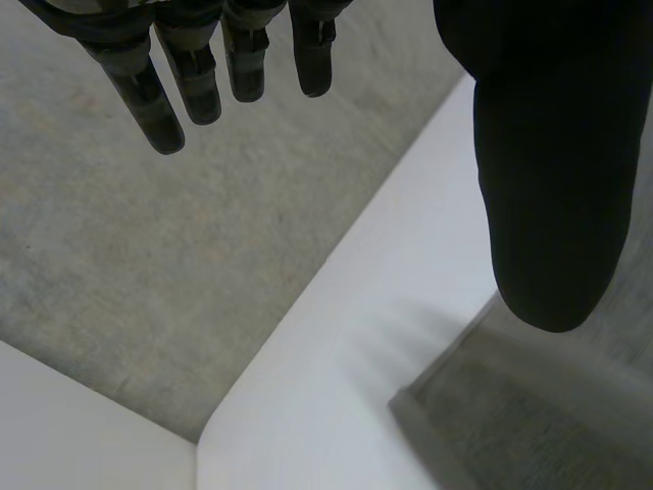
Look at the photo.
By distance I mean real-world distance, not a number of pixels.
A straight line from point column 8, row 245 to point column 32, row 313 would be 97 millimetres long.
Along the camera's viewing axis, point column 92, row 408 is 537 millimetres out.
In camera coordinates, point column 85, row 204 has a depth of 547 millimetres.
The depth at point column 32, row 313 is 544 millimetres.
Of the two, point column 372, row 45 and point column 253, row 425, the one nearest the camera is point column 253, row 425.
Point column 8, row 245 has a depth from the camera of 527 millimetres.
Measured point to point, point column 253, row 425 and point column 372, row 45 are 588 millimetres apart.
